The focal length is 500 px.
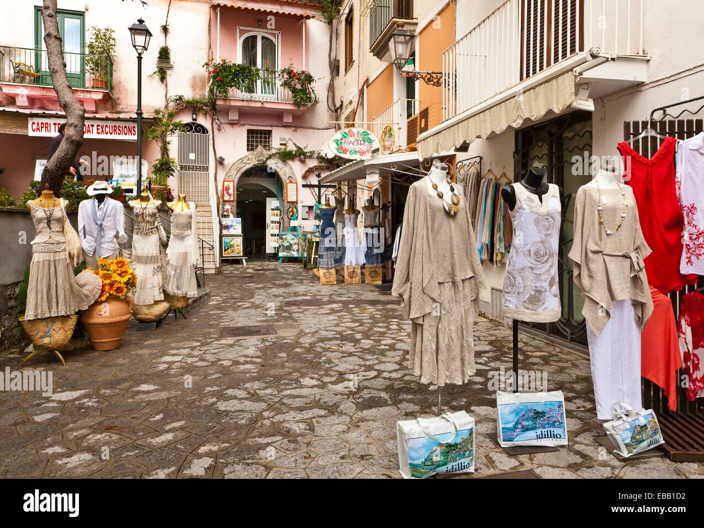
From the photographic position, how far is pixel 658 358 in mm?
3524

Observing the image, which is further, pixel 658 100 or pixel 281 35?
pixel 281 35

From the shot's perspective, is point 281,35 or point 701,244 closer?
point 701,244

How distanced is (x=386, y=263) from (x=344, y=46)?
9.49 m

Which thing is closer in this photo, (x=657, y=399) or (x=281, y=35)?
(x=657, y=399)

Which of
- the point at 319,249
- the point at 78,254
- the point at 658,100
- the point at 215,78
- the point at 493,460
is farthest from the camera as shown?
the point at 215,78

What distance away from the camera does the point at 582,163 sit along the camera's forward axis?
5.90 metres

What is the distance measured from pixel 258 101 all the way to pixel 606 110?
45.5 ft

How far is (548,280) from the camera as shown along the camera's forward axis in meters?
3.67

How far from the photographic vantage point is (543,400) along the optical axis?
329 cm

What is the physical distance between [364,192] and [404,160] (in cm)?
571

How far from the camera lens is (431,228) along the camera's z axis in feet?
11.1

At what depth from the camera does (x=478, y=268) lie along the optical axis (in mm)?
3496

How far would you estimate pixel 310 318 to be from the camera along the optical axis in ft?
26.0

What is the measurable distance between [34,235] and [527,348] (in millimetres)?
6269

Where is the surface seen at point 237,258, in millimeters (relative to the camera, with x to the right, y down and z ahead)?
(-4054, -206, 17661)

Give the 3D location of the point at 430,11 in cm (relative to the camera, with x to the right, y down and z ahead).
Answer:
(157, -500, 986)

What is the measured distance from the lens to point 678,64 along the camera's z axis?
4.47 m

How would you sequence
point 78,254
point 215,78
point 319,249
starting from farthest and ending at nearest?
point 215,78 → point 319,249 → point 78,254

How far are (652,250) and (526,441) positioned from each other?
1.72m

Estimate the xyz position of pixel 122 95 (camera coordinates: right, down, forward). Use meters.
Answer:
(-7.66, -5.62, 16.66)
